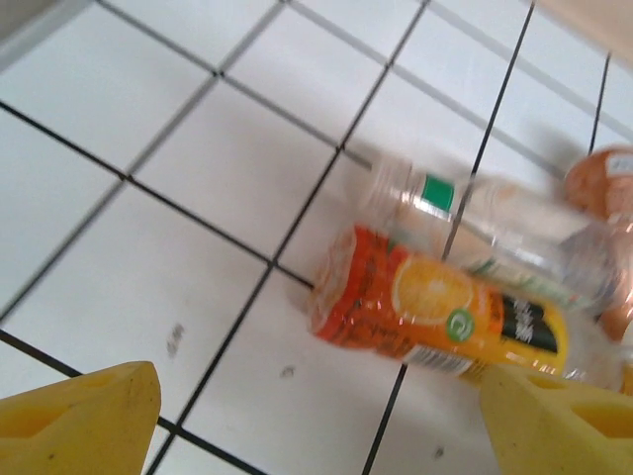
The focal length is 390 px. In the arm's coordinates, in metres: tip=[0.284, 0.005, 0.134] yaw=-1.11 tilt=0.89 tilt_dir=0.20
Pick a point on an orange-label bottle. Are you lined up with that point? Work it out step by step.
Orange-label bottle: pixel (435, 318)
Going straight down, the gripper lands at: (246, 391)
Offset right in the picture: about 0.079 m
Offset up in the picture: about 0.032 m
Picture right, in the arm's axes = (cos(yaw), sin(yaw)) = (cos(-1.11), sin(-1.11)) = (0.445, -0.896)
Picture up, in the arm's axes = (-sin(yaw), cos(yaw)) = (0.896, 0.445)
Move = offset right * picture right + offset up * picture up = 0.079 * (0.445, -0.896) + 0.032 * (0.896, 0.445) = (0.064, -0.057) m
Target = tip + move = (0.284, 0.005) + (0.064, -0.057) = (0.348, -0.052) m
Distance to move = sqrt(0.064^2 + (-0.057)^2) = 0.086 m
Lined up (within 0.02 m)? 0.086 >= 0.02, so no
